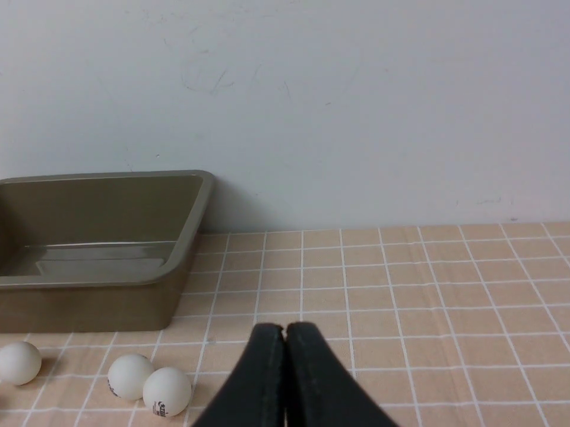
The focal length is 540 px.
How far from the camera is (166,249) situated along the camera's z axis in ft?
2.209

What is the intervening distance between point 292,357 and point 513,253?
1.870 ft

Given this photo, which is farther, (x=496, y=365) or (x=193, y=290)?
(x=193, y=290)

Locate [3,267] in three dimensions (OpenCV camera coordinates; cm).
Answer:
(-34.9, 6.7, 65.7)

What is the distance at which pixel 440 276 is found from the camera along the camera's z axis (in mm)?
587

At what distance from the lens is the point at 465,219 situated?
0.670 meters

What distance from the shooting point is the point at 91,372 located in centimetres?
51.0

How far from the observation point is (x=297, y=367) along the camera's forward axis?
94 mm

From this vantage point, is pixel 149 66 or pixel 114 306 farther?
pixel 149 66

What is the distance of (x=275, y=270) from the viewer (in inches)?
24.56

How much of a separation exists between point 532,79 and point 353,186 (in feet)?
0.723

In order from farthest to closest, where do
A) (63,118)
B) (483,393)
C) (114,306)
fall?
1. (63,118)
2. (114,306)
3. (483,393)

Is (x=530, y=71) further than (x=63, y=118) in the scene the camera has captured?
No

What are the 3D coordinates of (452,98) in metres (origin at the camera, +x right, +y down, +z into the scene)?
(0.180, -0.124, 0.590)

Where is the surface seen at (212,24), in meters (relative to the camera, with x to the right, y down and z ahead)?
(-0.076, -0.198, 0.566)

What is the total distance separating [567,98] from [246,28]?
345 mm

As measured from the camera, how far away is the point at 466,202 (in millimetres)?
657

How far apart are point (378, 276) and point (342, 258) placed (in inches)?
2.09

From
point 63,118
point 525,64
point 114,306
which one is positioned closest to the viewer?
point 114,306

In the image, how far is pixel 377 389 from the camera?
0.462m

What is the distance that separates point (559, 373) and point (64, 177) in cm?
57.5

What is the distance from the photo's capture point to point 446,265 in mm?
601

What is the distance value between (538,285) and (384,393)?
0.709ft
